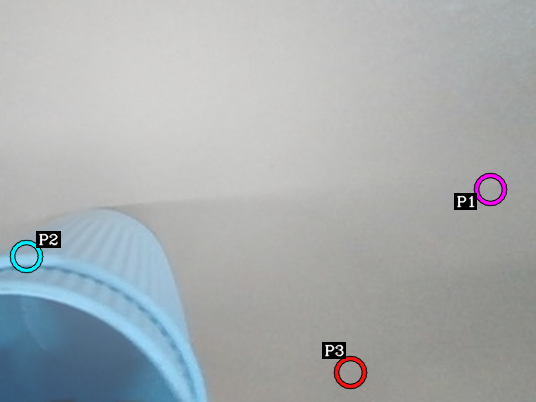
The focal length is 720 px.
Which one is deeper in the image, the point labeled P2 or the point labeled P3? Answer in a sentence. The more distant is the point labeled P3.
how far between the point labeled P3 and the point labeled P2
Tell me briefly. About 0.162 metres.
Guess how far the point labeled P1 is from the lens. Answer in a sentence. That's 0.270 metres.
